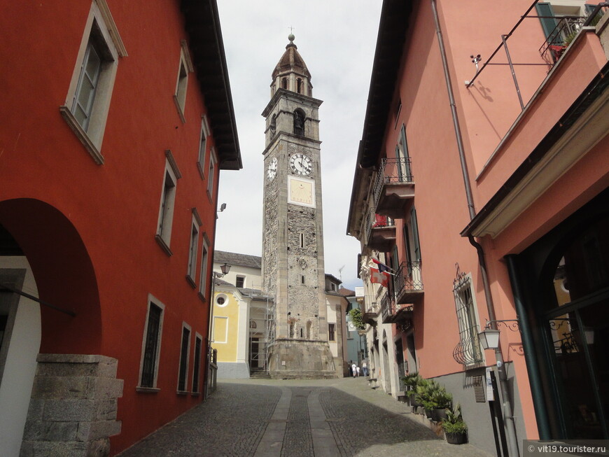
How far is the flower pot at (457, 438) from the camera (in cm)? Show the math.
Opposite edges: (445, 438), (467, 438)
Actual size: about 37.9 cm
Size in pixels = 467 - 445 = 22 px
Focal length: about 440 px
Depth = focal length * actual size / size in pixels = 440 * 37.9 / 22 = 758.0 cm
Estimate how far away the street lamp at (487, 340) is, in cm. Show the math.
Opposite edges: (478, 337), (499, 337)
Actual size: about 28.3 cm
Size in pixels = 499 - 478 = 21 px
Depth = focal length * actual size / size in pixels = 440 * 28.3 / 21 = 593.0 cm
